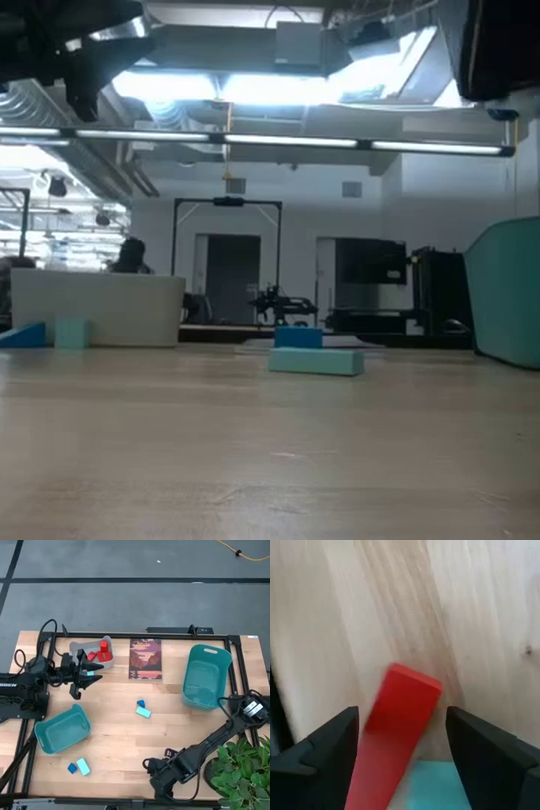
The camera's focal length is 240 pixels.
The sideways correction needed to align the end effector with the red block at pixel (396, 733) is 0.3 cm to the left.
The image puts the red block at pixel (396, 733) at a depth of 10.5 cm.
